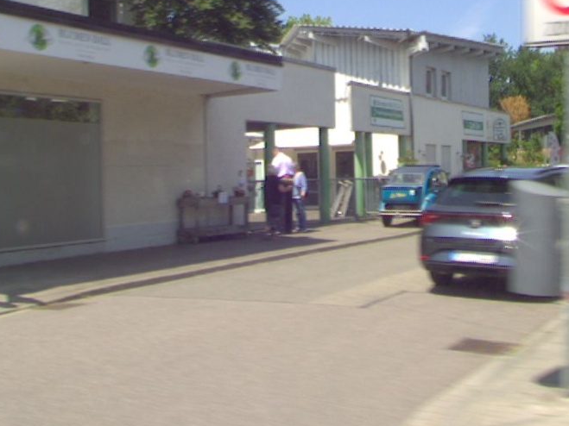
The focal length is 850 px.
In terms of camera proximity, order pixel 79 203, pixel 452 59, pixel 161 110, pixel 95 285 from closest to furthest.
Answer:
pixel 95 285
pixel 79 203
pixel 161 110
pixel 452 59

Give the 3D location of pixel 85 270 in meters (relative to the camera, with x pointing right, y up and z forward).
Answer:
(-3.07, -0.85, 13.04)

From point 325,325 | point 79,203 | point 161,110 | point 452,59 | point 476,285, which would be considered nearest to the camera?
point 325,325

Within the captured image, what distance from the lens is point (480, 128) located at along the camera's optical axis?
3931 cm

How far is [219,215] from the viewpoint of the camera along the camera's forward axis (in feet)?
61.1

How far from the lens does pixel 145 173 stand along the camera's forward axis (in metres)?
16.5

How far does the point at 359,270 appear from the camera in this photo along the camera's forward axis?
12854 millimetres

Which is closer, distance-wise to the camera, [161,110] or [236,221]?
[161,110]

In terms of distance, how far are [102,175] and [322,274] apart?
5.13 metres

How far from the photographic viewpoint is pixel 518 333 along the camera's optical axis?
781 cm

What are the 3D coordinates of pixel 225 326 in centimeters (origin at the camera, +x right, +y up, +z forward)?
(-58, -105, 830)

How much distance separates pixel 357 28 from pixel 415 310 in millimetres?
24471

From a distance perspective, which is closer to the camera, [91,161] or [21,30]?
[21,30]

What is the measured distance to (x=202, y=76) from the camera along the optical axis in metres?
14.4

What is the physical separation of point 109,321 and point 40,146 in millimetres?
6119

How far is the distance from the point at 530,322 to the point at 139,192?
958cm

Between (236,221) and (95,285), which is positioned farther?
(236,221)

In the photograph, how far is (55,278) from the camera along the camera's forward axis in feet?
39.9

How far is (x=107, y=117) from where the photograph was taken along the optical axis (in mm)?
15543

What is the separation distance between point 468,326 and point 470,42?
95.1 feet

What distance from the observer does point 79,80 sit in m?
14.7

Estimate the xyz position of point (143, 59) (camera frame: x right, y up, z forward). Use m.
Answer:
(-2.19, 2.30, 13.09)

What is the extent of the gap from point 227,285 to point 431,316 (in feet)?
12.2
